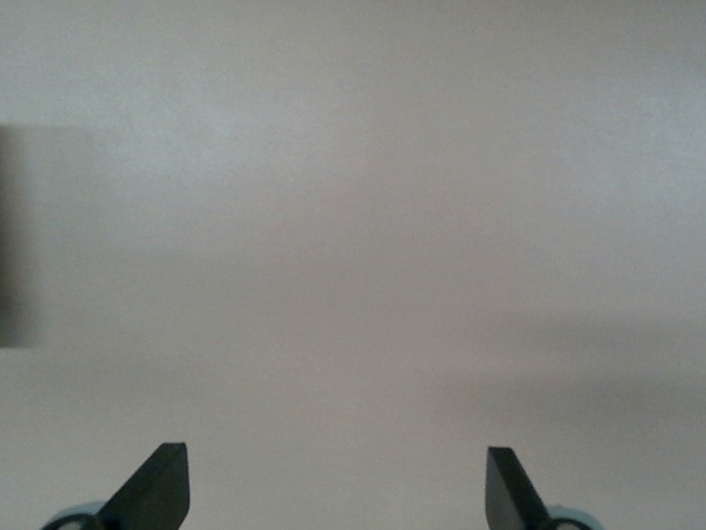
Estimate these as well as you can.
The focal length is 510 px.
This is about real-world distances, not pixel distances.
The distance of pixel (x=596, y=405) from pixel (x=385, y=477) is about 26 cm.
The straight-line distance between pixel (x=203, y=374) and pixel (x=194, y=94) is 31 cm.
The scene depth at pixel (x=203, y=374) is 60 cm.
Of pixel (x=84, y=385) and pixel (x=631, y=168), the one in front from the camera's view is pixel (x=631, y=168).
